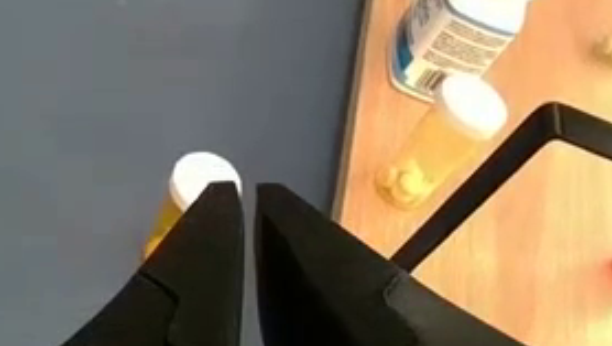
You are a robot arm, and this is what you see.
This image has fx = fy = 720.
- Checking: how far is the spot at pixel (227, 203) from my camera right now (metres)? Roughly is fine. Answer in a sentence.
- The depth of the spot at pixel (227, 203) is 0.10 metres.
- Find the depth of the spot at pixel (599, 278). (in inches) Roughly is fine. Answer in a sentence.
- From the lens, the spot at pixel (599, 278) is about 13 inches away.
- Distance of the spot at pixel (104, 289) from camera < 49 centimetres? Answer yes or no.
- Yes
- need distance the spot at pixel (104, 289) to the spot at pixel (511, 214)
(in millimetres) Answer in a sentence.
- The estimated distance from the spot at pixel (511, 214) to the spot at pixel (104, 289) is 184 millimetres.
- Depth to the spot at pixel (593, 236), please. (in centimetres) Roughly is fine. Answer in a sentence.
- Measured from the camera, the spot at pixel (593, 236) is 36 centimetres away.
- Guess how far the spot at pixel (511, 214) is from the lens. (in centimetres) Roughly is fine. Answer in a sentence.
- In this image, the depth of the spot at pixel (511, 214) is roughly 35 centimetres.
